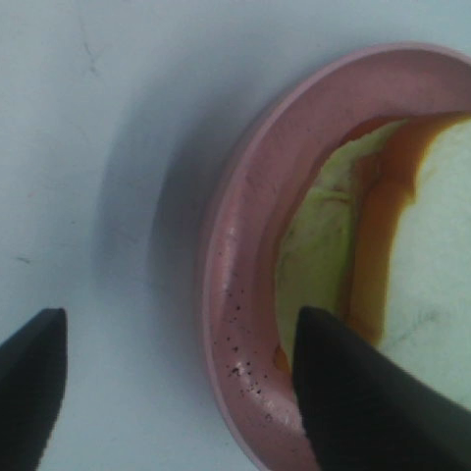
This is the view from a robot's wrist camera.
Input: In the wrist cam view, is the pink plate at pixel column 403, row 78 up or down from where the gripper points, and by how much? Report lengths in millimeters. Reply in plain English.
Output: Should be 51 mm up.
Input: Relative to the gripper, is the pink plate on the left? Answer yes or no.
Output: no
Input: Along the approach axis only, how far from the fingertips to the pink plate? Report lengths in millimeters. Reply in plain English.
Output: 125 mm in the pointing direction.
